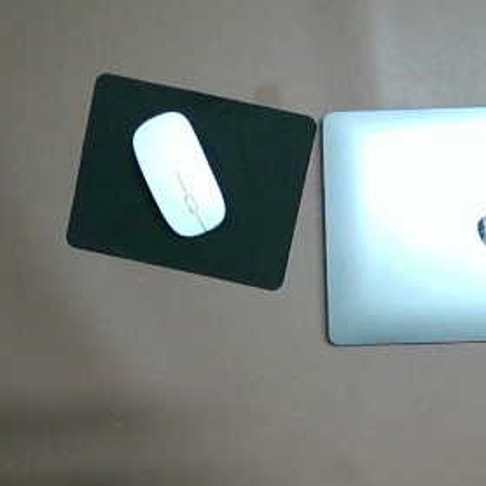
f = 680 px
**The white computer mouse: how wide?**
5.6 cm

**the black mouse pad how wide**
20.7 cm

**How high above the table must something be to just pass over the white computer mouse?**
2.2 cm

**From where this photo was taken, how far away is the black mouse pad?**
62.2 cm

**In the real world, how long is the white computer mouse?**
11.4 cm

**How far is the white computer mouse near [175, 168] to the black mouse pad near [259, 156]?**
7.7 cm

